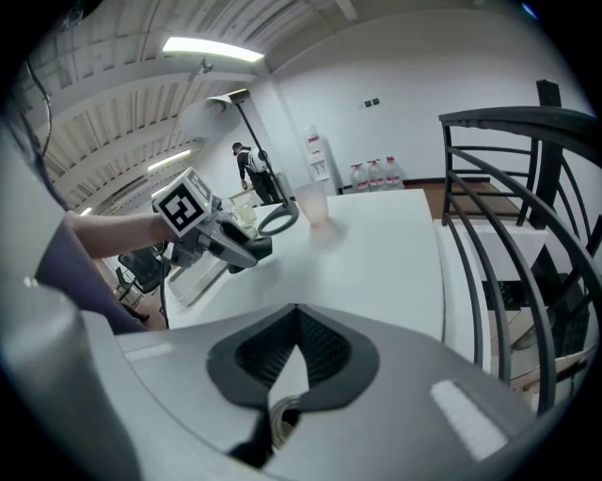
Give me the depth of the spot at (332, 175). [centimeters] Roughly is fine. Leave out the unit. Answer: 237
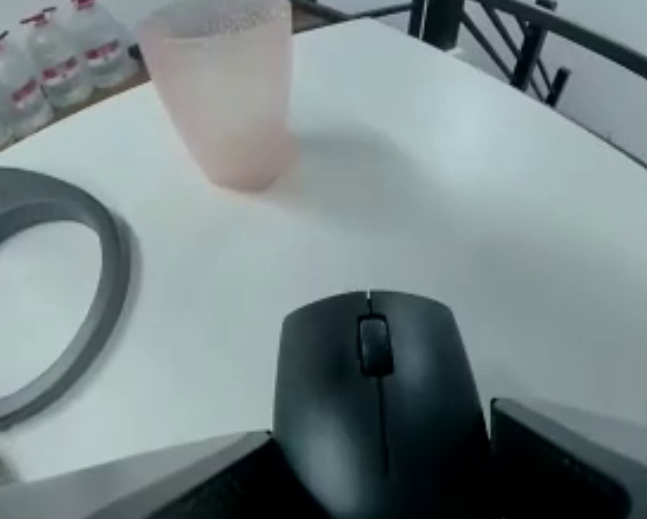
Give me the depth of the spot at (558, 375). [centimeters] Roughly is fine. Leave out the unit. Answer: 14
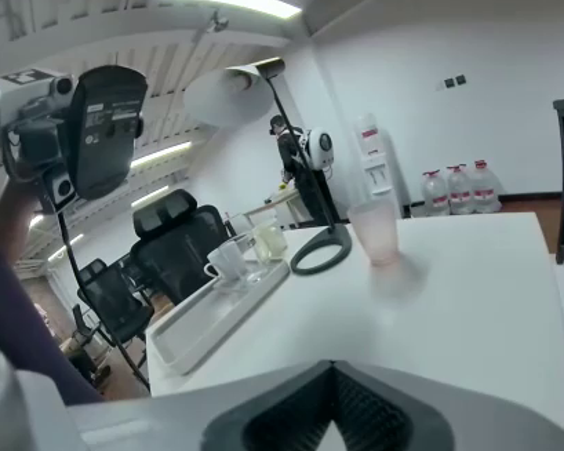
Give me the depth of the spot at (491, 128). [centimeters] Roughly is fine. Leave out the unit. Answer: 139
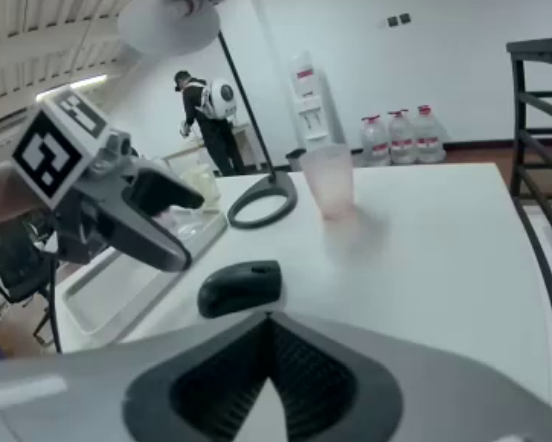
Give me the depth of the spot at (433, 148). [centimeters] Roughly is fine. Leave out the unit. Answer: 190
